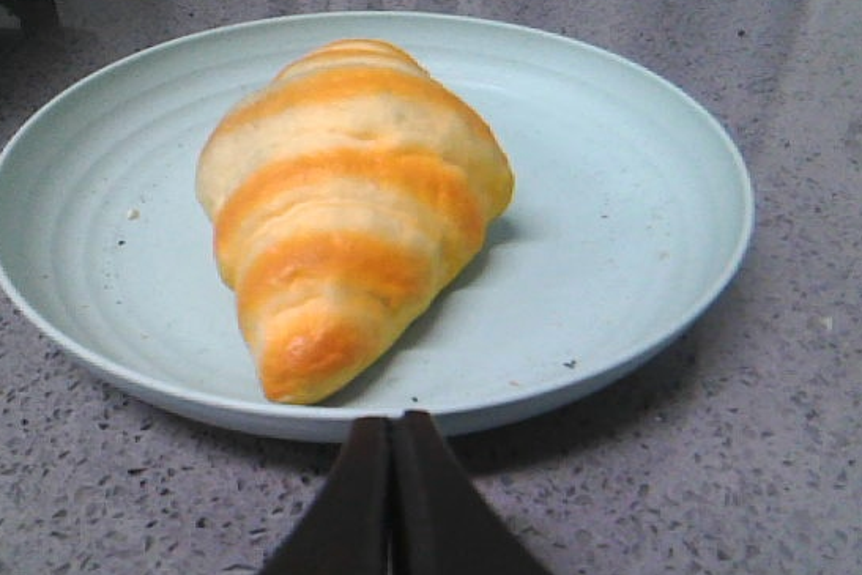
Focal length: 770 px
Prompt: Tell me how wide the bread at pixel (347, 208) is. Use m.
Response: 0.077 metres

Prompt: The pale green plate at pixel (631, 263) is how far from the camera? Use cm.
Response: 21.5 centimetres

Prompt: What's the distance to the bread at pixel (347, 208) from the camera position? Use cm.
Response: 17.8 centimetres

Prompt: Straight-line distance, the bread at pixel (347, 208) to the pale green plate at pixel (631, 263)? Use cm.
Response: 8.6 centimetres

